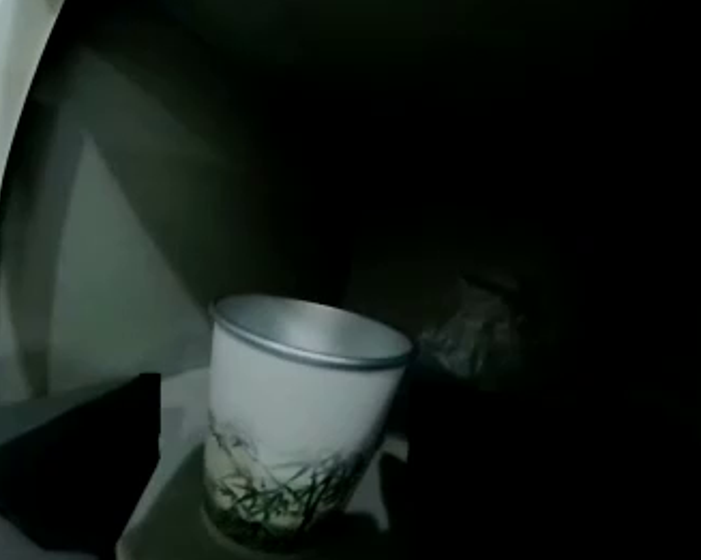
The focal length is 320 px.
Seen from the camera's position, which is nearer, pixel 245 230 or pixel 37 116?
pixel 37 116

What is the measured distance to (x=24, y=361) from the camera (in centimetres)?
11.4

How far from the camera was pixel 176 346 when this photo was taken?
205mm

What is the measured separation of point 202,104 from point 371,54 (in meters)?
0.11

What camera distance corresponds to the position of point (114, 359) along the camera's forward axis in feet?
0.54

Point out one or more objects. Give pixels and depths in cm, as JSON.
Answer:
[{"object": "cup", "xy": [294, 428], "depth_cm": 8.7}]

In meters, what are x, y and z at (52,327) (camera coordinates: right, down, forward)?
(-0.152, 0.031, 0.126)

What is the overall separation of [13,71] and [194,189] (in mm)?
128

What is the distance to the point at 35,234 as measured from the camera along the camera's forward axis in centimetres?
10.9

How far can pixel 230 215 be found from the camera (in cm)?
22.3

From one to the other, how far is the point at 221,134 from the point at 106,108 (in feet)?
0.27

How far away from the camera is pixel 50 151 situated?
0.344 feet

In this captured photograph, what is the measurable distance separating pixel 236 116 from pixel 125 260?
0.13 metres

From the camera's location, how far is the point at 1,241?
0.309 feet

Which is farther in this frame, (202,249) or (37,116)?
(202,249)

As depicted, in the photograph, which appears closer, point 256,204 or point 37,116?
point 37,116

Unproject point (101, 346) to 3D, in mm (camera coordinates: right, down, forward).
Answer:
(-141, 44, 154)

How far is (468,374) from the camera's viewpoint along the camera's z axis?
13.73 inches
